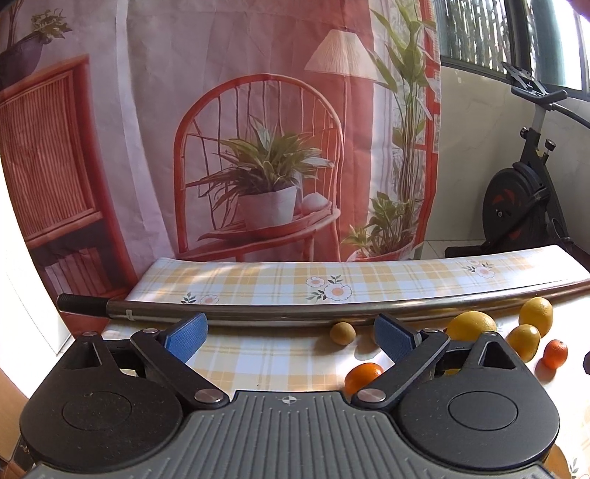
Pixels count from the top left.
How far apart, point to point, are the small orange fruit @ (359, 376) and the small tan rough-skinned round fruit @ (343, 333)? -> 0.067 m
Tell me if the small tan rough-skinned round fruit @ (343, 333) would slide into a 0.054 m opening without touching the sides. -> yep
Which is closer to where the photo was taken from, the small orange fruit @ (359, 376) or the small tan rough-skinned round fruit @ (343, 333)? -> the small orange fruit
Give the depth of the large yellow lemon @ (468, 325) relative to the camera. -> 0.238 m
